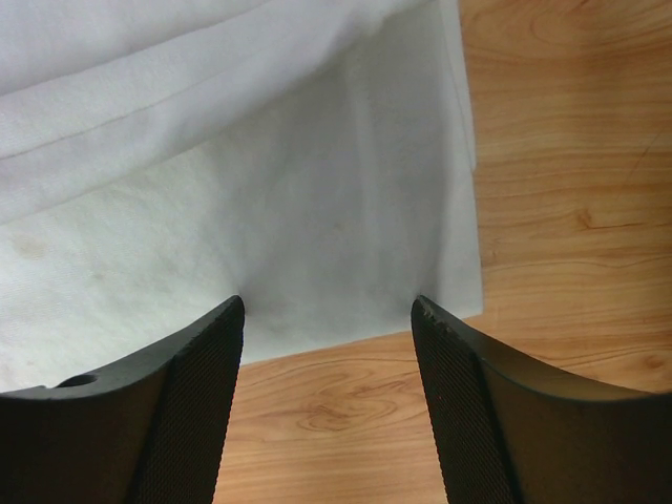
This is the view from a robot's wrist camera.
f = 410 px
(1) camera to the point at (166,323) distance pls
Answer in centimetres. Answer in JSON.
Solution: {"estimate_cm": 15.5}
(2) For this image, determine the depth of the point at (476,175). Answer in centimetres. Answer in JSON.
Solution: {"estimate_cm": 14.1}
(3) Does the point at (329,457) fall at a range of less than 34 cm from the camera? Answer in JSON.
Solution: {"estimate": true}
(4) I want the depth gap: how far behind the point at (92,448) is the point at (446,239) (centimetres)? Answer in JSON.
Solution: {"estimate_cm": 9.1}
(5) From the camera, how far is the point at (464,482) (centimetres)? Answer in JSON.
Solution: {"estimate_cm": 9.2}
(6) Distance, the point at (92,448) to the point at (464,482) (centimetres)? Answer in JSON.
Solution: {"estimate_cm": 7.7}
